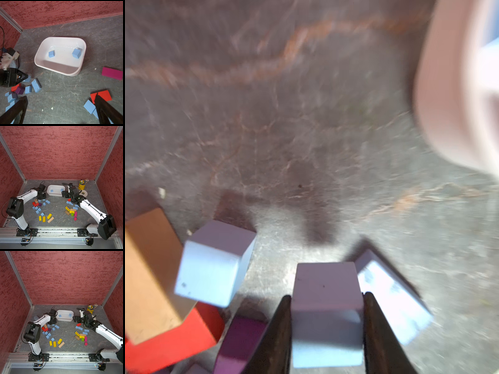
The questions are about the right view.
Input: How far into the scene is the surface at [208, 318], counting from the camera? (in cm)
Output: 14.2 cm
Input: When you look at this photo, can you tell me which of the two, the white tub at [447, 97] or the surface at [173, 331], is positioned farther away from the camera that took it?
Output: the surface at [173, 331]
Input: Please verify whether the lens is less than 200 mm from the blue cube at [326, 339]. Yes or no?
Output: yes
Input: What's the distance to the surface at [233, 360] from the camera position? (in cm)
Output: 12.7 cm
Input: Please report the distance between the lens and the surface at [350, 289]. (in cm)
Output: 8.9 cm
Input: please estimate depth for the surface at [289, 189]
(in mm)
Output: 137 mm
